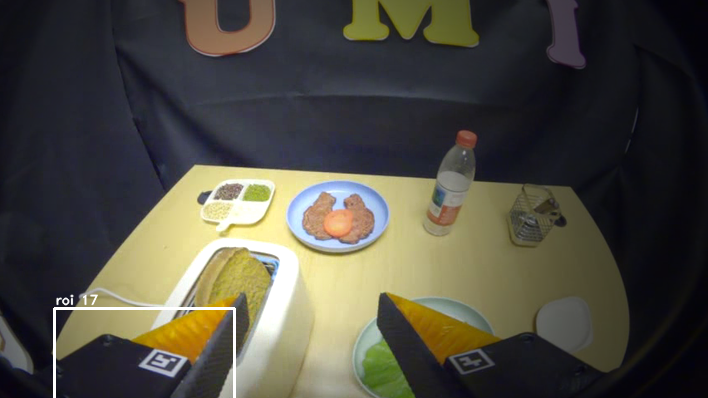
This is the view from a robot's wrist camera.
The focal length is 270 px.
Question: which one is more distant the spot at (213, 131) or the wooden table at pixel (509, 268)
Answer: The spot at (213, 131).

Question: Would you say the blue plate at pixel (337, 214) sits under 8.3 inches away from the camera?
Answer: No.

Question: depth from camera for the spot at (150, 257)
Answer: Approx. 16.5 inches.

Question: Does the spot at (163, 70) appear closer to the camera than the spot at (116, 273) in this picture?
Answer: No.

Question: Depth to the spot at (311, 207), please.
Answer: Approx. 21.8 inches.

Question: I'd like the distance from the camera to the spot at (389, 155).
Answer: Approx. 30.8 inches.

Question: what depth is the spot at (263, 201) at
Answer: Approx. 22.2 inches.

